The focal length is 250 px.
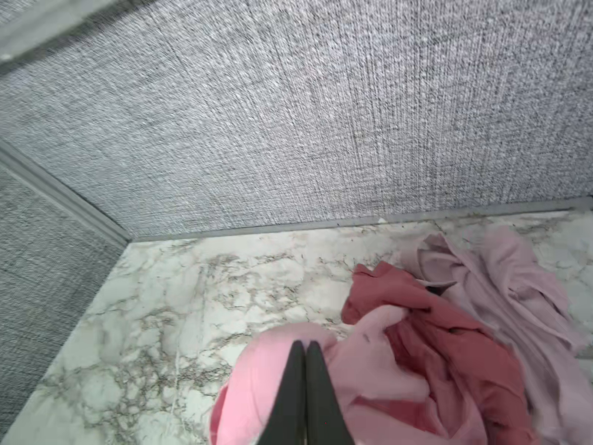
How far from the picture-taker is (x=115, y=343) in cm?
59.1

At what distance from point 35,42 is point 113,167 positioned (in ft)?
0.929

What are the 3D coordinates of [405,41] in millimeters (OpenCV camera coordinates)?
(142, -220, 310)

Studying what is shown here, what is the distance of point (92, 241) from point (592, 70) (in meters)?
1.127

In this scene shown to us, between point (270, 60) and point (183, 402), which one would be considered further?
point (183, 402)

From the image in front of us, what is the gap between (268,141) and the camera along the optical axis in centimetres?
47.5

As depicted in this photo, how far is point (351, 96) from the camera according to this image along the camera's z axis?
0.378 metres

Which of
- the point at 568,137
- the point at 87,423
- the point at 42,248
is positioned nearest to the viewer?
the point at 568,137

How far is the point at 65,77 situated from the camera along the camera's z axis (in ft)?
1.455

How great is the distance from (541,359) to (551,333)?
0.110ft

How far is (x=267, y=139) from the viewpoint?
47.2 centimetres

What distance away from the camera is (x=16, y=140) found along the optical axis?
1.930ft

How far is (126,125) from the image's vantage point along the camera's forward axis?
505 millimetres

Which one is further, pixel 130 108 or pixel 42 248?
pixel 42 248

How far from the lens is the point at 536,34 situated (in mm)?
279

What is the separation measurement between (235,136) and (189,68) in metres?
0.123

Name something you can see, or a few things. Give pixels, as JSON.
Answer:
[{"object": "dark red cloth", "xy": [444, 354]}, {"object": "pale cloth", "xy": [509, 277]}]

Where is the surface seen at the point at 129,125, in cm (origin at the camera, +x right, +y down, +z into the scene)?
(-32.9, -18.0, 50.5)
